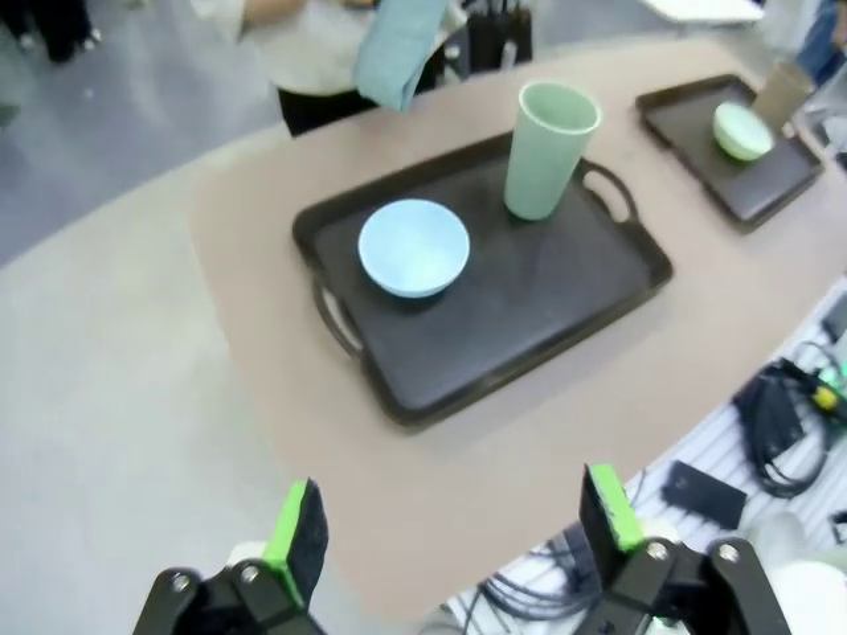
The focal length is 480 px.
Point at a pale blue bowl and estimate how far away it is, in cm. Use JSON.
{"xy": [413, 241], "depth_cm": 51.5}
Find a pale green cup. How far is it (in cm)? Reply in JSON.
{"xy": [545, 139], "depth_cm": 43.1}
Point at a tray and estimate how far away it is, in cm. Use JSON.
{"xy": [539, 285], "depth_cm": 55.4}
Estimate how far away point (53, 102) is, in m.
1.66
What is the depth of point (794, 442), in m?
0.62
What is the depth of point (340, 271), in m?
0.53
